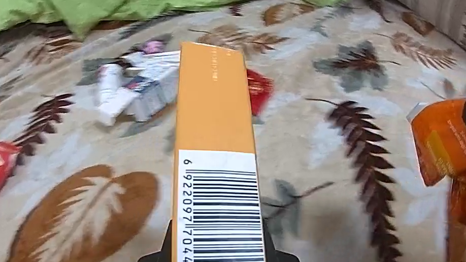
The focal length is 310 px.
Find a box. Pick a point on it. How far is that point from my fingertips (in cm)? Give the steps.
Where the fingertips would meet: pixel (217, 229), depth ≈ 13.1 cm
Box: pixel (216, 165), depth ≈ 8.7 cm
Ahead = object depth − fingertip depth = 8.7 − 13.1 = -4.4 cm
Right of the fingertips ≈ 0.0 cm
Down from the fingertips ≈ -3.0 cm
Total distance = √(ahead² + right² + down²) = √((-4.4)² + 0.0² + (-3.0)²) = 5.3 cm
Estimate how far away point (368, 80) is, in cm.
39.1
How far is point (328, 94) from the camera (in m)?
0.37
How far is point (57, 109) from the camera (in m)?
0.38
